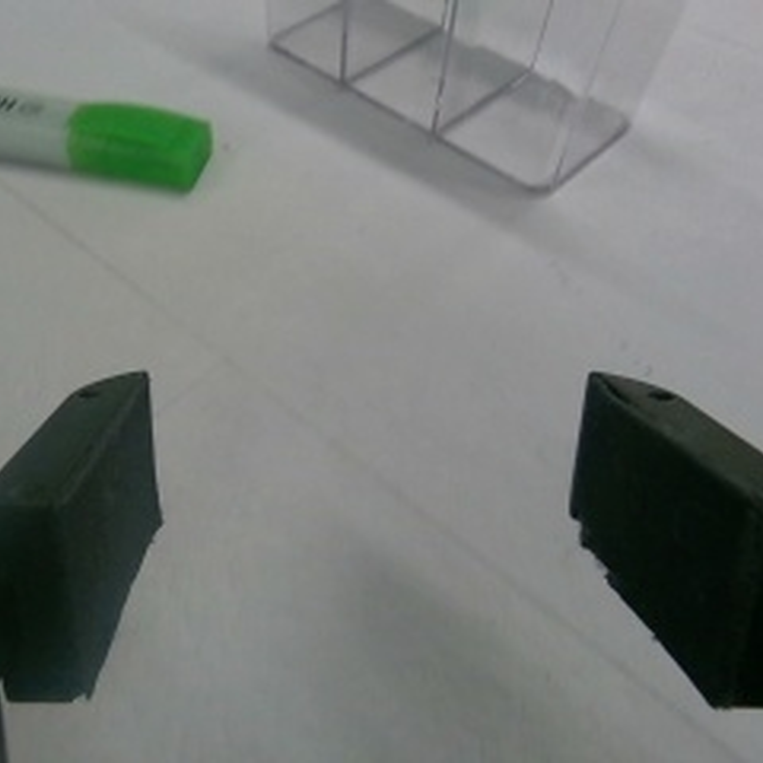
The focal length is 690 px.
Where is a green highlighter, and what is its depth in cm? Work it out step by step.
Pixel: (30, 128)
Opposite edges: (22, 163), (33, 97)
Size in the image = √((33 - 22)² + (163 - 97)²) = 67 px
True size ≈ 2.2 cm
Depth = focal length × true size / size in the image = 690 × 2.2 / 67 = 22.7 cm
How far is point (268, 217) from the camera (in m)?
0.210
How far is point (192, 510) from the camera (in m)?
0.154
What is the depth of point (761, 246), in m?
0.203
